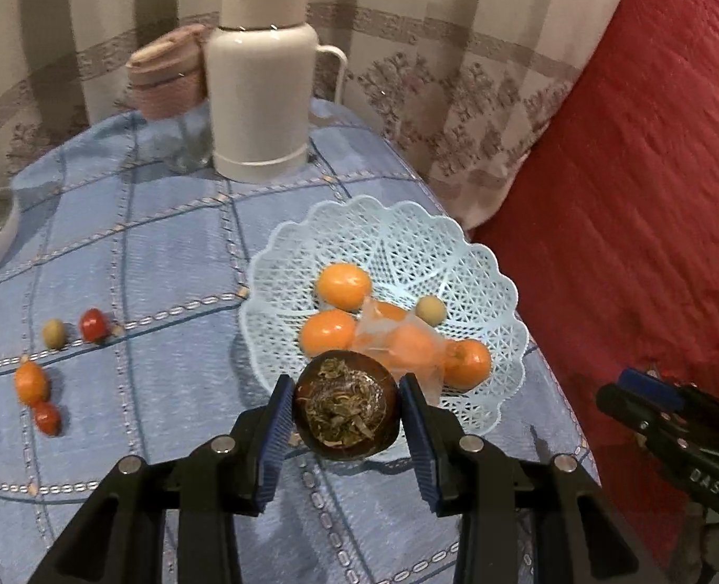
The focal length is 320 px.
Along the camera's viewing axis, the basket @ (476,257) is 27.8 cm out.
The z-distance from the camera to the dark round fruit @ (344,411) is 10.3 cm.
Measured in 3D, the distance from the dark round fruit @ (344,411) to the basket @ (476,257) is 21.8 cm.
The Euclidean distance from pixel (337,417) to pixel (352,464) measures 13.3 cm.
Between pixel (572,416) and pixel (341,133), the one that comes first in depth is pixel (572,416).
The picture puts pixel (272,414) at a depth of 9.1 cm.
